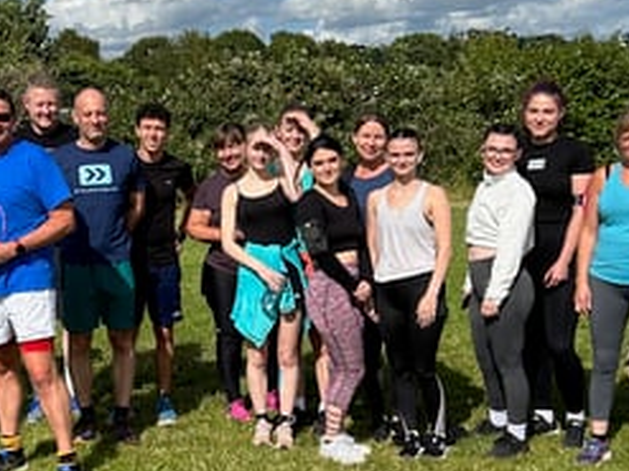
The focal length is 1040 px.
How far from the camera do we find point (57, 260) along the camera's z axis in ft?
19.4

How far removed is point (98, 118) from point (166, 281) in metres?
1.26

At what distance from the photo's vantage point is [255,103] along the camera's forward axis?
2489 cm

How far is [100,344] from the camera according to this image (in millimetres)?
8778

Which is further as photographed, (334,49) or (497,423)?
(334,49)

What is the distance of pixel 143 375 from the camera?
8.27m

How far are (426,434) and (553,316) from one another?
101cm

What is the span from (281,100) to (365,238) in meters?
19.2

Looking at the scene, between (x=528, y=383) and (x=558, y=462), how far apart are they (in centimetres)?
56

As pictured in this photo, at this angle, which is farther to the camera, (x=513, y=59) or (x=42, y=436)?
(x=513, y=59)

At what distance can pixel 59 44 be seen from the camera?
72.4 meters

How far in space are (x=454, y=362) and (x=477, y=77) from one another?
72.4 ft

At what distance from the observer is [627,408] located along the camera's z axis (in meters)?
7.25

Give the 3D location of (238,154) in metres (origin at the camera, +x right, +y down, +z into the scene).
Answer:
(-0.53, -0.55, 7.13)

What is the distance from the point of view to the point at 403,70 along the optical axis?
90.1 feet

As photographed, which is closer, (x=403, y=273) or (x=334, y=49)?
(x=403, y=273)

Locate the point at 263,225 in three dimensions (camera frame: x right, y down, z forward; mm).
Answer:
(-308, -58, 6184)

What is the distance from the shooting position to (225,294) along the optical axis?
678 cm

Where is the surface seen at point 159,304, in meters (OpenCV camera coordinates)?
(-1.05, 0.46, 6.94)

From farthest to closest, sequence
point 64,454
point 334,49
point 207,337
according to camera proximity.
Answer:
point 334,49 > point 207,337 > point 64,454

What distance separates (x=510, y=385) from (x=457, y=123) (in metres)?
21.7

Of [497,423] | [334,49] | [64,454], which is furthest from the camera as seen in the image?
[334,49]

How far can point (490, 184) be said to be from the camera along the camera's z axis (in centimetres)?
618
